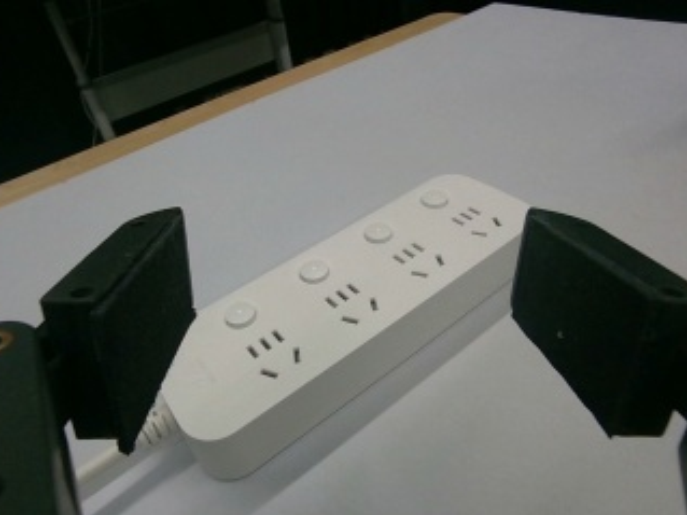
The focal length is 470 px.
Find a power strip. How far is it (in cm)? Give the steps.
Location: (349, 300)
Edges: (304, 252), (389, 369)
Span in the image = √((389 − 304)² + (369 − 252)²) = 145 px
Physical span ≈ 7.3 cm
Depth = focal length × physical span / span in the image = 470 × 7.3 / 145 = 23.7 cm
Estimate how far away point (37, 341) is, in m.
0.071
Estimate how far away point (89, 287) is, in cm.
7.4
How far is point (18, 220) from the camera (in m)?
0.384
